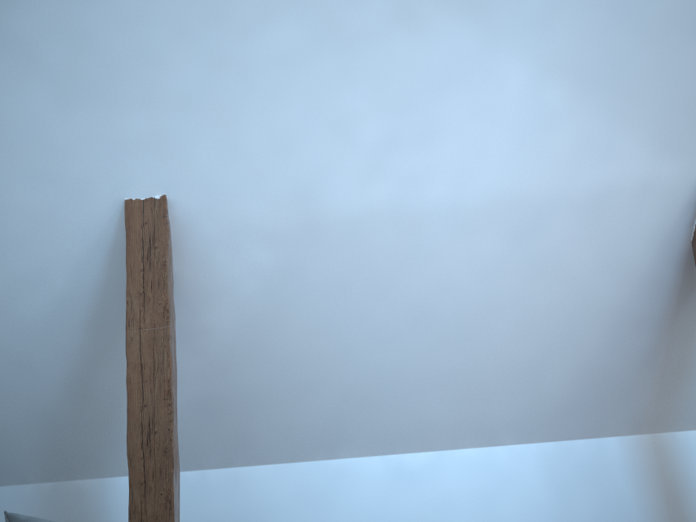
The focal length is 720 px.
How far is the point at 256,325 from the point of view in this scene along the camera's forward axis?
286 cm

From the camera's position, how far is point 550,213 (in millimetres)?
2838

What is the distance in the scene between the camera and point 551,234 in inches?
113

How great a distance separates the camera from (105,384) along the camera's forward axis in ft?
9.42

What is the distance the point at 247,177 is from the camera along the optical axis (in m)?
2.63

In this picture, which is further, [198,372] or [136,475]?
[198,372]

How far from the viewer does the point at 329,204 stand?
271 centimetres

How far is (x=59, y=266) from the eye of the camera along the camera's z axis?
8.76 feet

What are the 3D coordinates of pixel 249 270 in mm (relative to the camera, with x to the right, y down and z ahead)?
(-377, 37, 2769)

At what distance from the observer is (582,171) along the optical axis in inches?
110

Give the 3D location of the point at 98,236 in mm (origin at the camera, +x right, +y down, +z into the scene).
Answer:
(-918, -90, 2645)

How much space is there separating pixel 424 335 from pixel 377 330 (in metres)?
0.20

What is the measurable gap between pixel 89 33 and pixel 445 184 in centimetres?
137

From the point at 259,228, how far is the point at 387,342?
0.72m

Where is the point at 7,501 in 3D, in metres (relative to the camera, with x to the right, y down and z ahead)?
(-1.40, 0.98, 2.97)

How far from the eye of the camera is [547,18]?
2.56 m

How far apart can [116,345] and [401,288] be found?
3.73ft

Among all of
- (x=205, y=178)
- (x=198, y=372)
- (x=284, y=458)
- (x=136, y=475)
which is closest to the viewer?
(x=136, y=475)

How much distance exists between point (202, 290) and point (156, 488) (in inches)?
29.0

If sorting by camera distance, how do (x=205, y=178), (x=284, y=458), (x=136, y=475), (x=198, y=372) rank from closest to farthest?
1. (x=136, y=475)
2. (x=205, y=178)
3. (x=198, y=372)
4. (x=284, y=458)

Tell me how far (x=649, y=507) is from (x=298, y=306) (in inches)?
70.1

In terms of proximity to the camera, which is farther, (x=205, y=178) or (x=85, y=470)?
(x=85, y=470)
